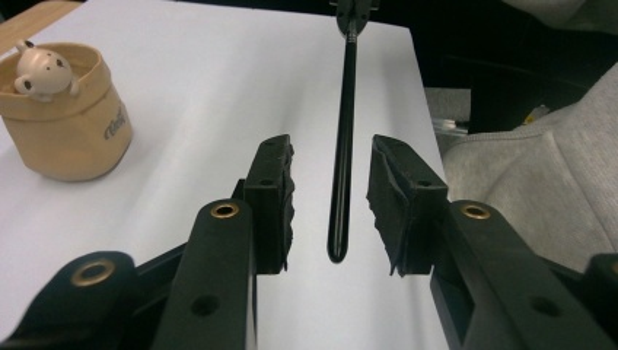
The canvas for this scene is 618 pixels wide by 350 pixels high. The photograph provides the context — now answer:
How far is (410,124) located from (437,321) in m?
0.203

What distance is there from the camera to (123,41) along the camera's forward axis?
42.0 cm

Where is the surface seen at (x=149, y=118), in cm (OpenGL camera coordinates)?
(-16.0, 5.6, -31.5)

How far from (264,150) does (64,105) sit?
0.621ft

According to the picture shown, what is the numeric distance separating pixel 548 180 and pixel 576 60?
0.284 m

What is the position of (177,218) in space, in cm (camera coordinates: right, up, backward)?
(-10.0, -3.2, -23.8)

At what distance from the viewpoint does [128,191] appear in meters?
0.251

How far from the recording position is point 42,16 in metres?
0.474

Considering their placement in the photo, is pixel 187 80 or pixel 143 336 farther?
pixel 187 80

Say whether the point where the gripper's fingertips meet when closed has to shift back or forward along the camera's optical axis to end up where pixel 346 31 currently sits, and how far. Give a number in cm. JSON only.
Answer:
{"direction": "forward", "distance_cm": 7.8}

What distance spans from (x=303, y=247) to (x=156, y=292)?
6.61 inches

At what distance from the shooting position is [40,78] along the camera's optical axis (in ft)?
0.617

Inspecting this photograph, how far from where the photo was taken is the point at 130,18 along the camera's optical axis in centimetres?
47.1

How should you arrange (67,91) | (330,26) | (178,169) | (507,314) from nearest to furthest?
(507,314)
(67,91)
(178,169)
(330,26)

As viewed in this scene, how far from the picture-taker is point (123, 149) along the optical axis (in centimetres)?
27.0

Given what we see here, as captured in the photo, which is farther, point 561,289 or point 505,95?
point 505,95

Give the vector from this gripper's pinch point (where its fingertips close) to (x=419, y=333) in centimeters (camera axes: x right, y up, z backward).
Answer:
(5.8, -9.5, -8.2)

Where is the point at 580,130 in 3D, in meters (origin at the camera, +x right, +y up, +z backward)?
(0.202, 0.033, -0.233)

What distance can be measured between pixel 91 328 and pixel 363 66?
0.419 m

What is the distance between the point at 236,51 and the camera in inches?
16.56

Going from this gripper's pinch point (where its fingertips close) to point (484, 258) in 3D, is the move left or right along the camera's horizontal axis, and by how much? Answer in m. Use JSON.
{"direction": "right", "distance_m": 0.024}

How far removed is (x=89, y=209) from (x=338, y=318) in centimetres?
20.0

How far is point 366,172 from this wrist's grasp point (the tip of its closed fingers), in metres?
0.178

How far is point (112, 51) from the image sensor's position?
0.401 meters

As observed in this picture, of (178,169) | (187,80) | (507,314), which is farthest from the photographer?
(187,80)

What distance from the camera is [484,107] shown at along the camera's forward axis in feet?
1.554

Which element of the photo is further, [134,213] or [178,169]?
[178,169]
